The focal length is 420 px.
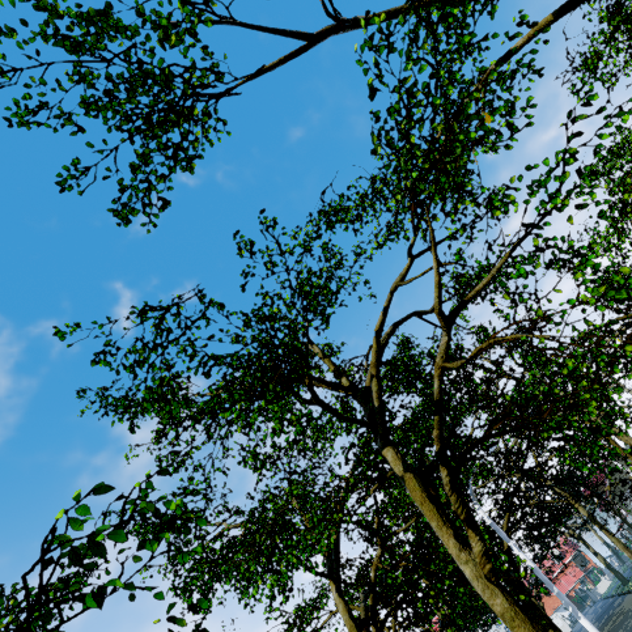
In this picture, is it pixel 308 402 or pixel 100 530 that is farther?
pixel 308 402

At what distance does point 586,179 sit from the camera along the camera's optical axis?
5.22 meters

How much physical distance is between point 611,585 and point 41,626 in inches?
3363

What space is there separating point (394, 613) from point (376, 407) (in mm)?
16024

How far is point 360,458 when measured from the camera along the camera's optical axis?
1079 cm

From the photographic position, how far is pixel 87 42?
22.3 ft

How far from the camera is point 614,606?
4535 centimetres

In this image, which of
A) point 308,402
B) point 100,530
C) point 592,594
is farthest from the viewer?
point 592,594

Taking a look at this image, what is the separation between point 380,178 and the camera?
12.1 m

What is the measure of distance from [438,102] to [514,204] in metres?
2.02

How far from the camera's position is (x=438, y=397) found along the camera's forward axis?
7.85 metres

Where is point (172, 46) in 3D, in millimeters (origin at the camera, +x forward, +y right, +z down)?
(6139, -2122, -4028)

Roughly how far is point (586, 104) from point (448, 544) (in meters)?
7.86

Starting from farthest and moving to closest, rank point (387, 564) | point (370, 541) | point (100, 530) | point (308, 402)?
1. point (370, 541)
2. point (387, 564)
3. point (308, 402)
4. point (100, 530)

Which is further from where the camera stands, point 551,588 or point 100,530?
point 551,588

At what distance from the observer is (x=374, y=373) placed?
10.7m

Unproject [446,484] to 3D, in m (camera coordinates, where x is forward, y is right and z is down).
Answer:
(8.19, 2.57, 3.25)

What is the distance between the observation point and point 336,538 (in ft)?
51.8

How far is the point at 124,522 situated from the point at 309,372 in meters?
7.59

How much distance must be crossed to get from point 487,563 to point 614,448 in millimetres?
4335

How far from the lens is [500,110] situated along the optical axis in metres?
6.21

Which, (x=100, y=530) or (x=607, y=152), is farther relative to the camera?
(x=607, y=152)

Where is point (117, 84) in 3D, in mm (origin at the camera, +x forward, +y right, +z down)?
(8079, -3828, -4512)
